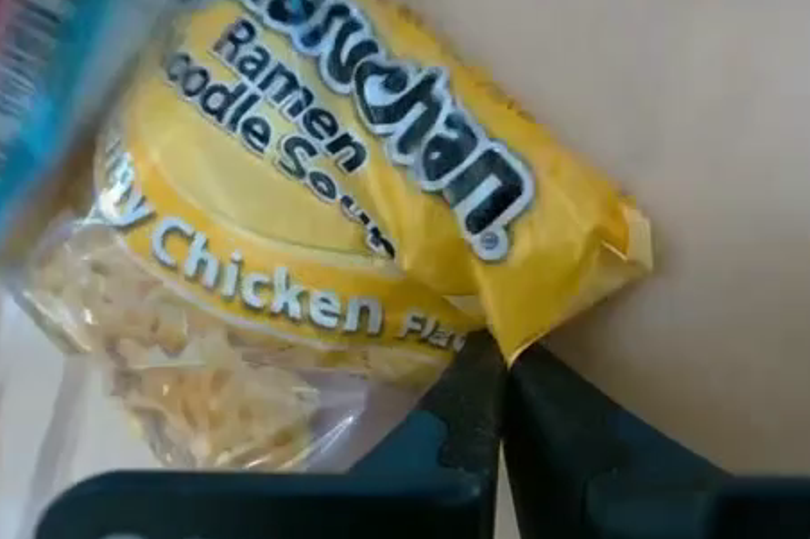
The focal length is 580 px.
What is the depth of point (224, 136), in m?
0.117
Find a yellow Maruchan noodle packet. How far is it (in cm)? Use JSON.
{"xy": [337, 215], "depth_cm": 11.1}
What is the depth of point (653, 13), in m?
0.111
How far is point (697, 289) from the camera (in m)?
0.103
